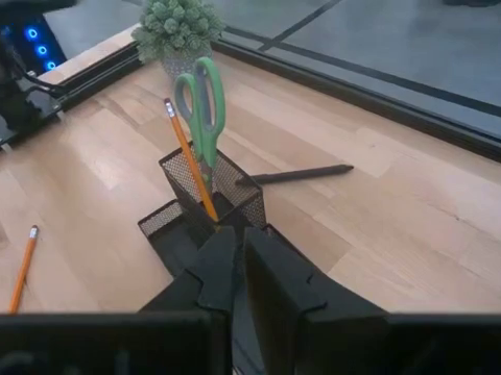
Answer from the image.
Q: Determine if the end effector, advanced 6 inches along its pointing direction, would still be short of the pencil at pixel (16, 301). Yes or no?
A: yes
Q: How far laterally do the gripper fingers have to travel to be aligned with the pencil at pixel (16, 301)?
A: 9.5 inches to the left
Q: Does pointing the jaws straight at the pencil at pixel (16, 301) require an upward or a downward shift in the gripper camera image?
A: down
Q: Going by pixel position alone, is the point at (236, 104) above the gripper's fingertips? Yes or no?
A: yes
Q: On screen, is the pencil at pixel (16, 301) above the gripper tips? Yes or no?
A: no
